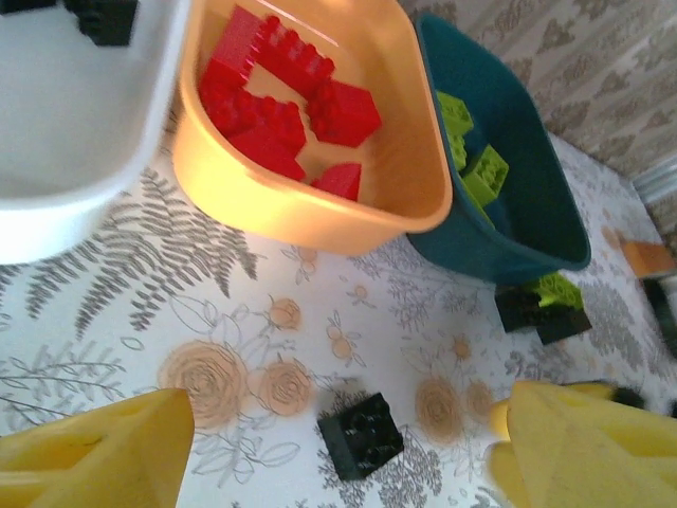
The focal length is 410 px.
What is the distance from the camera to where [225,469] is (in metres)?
0.176

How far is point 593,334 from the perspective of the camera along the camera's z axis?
0.413 meters

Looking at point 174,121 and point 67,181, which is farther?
point 174,121

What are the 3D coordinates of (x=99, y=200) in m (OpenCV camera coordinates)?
(-0.078, -0.017, 0.132)

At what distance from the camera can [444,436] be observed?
0.251 meters

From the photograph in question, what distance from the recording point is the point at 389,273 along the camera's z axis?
0.287m

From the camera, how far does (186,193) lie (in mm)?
214

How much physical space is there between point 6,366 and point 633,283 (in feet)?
2.083

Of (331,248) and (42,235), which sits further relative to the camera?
(331,248)

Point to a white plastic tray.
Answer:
(74, 180)

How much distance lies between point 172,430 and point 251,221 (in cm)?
14.0

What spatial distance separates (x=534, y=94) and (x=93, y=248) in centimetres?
58.4

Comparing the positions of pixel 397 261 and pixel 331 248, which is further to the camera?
pixel 397 261

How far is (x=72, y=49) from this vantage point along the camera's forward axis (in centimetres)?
22.1

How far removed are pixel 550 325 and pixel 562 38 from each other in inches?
14.40

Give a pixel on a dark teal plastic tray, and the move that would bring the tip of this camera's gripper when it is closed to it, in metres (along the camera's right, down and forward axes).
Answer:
[529, 222], offset (0.172, -0.064, 0.288)

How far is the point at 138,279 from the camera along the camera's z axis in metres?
0.191

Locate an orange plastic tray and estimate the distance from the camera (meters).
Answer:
(318,217), 0.203 meters

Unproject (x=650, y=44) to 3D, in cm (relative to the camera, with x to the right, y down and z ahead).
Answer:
(38.6, -26.3, 51.3)

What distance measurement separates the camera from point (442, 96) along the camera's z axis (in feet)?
1.318
